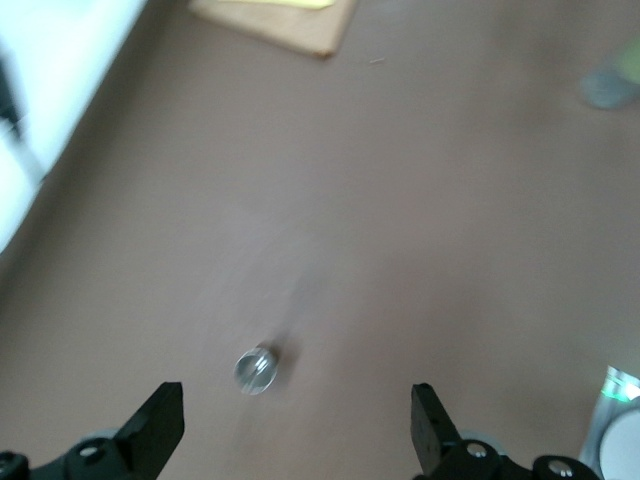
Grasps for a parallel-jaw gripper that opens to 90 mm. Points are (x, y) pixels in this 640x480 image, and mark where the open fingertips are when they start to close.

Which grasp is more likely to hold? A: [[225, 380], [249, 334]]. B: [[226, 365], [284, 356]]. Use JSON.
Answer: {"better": "B", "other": "slips"}

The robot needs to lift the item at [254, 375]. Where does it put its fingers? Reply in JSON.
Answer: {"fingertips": [[235, 354], [277, 384]]}

